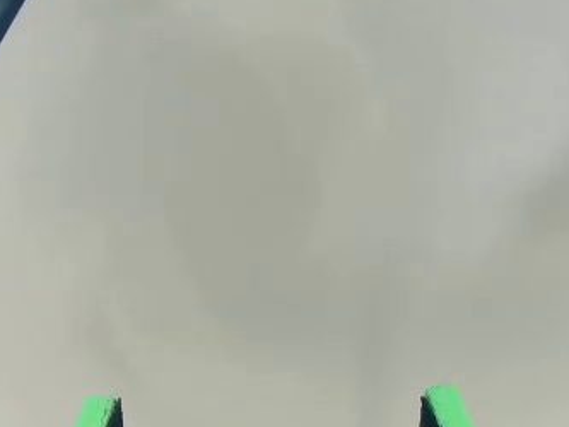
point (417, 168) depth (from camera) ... 48.3 centimeters
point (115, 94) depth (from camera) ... 51.8 centimeters
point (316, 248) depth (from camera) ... 44.5 centimeters
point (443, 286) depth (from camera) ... 43.1 centimeters
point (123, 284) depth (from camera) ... 42.7 centimeters
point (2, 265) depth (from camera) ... 43.2 centimeters
